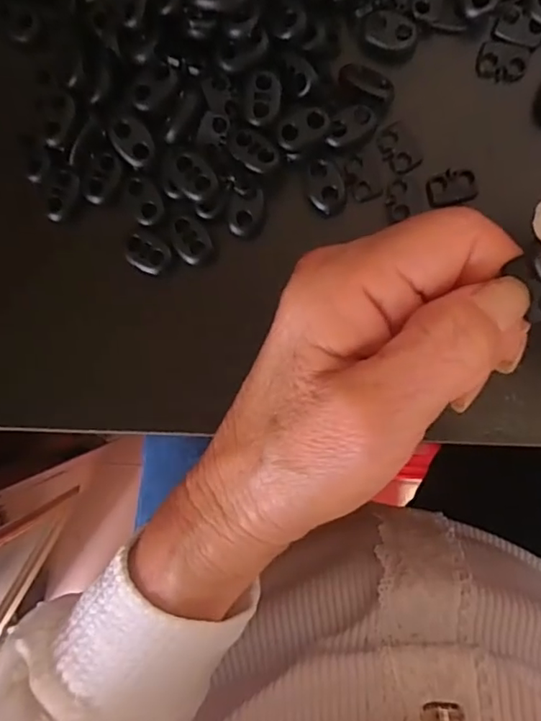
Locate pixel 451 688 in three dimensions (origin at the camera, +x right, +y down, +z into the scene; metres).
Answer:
(0.079, 0.143, 0.246)

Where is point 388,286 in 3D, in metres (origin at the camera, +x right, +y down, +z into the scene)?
(0.030, -0.019, 0.145)

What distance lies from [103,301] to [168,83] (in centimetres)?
34.7

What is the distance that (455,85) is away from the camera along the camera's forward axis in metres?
0.219

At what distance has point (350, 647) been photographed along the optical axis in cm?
27.2

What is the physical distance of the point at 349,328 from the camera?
0.145 meters

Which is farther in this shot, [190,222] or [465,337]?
[190,222]

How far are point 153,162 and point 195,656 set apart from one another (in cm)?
18.2

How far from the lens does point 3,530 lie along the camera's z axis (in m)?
0.646

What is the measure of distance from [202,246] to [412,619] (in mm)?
209

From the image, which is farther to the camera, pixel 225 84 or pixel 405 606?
pixel 405 606

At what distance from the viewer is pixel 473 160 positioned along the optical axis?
215mm

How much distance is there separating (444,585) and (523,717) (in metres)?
0.071

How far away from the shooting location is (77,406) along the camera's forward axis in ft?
1.759

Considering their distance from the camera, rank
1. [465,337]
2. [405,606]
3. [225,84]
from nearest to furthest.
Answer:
[465,337]
[225,84]
[405,606]

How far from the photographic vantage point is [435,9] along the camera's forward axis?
0.215m

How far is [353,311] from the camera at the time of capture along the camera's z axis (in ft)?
0.474

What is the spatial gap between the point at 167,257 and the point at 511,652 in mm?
255

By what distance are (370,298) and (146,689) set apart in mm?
148

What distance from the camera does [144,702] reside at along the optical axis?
0.622 ft

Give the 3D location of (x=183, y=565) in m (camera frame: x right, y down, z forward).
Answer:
(-0.027, 0.063, 0.172)

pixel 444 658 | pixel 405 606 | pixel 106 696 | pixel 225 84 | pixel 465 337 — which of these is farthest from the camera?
pixel 405 606

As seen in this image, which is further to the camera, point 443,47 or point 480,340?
point 443,47
